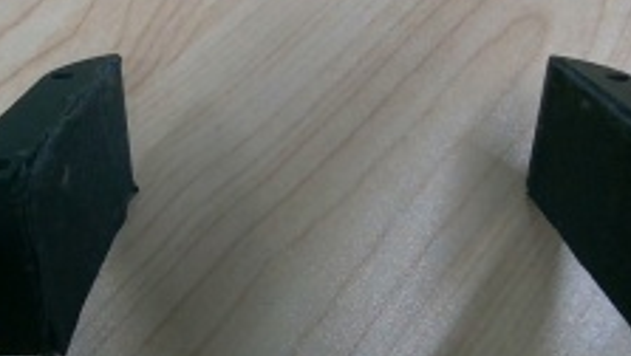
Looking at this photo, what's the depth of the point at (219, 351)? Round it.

0.10 metres

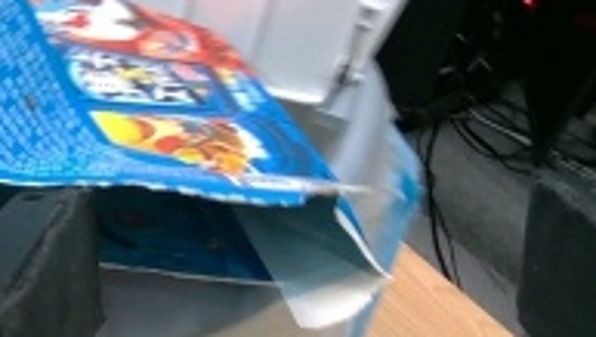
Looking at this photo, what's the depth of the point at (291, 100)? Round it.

0.27 metres

